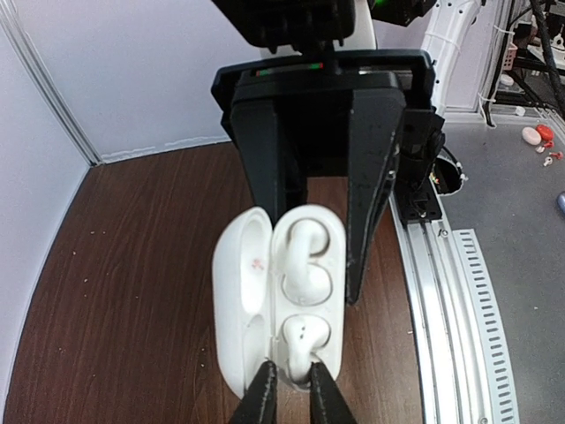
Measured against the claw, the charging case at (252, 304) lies left.
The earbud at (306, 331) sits 1.9 centimetres from the gripper's fingertips.
